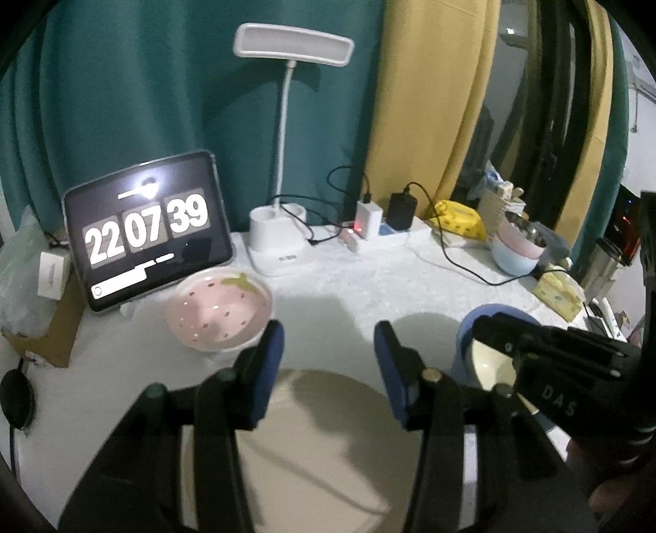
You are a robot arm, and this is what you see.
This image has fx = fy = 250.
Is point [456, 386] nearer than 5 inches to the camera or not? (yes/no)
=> Yes.
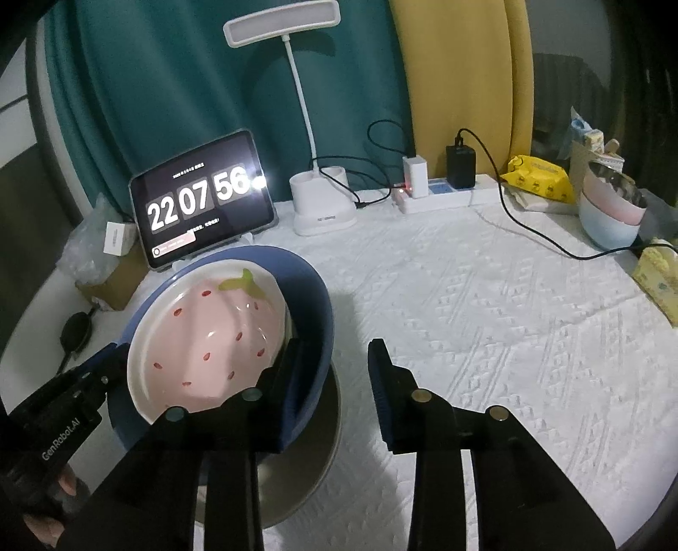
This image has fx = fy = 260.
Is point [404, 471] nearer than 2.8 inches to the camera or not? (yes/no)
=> No.
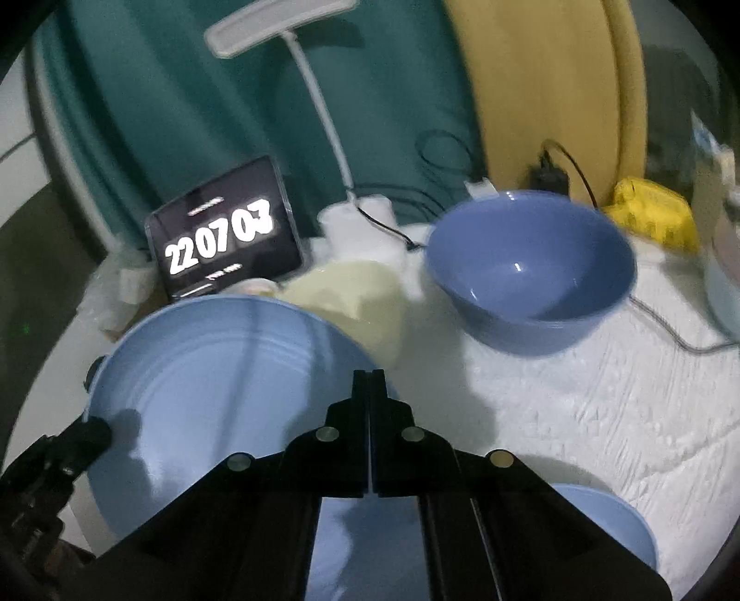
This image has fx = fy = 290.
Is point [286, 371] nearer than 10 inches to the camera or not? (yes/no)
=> Yes.
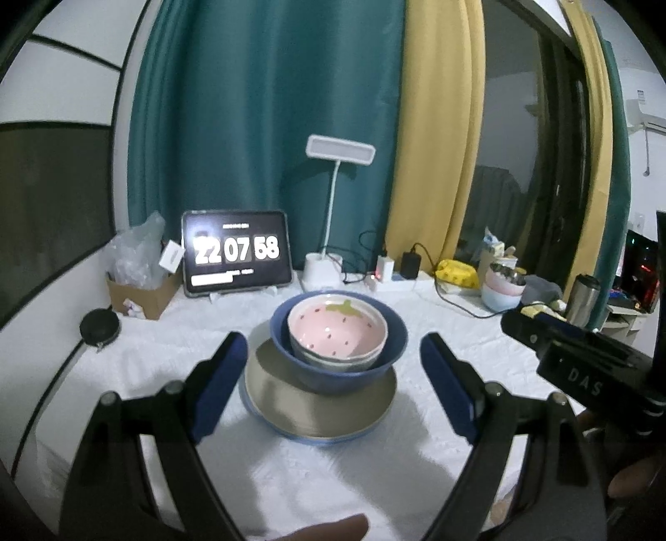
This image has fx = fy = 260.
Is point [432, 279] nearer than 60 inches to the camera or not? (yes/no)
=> Yes.
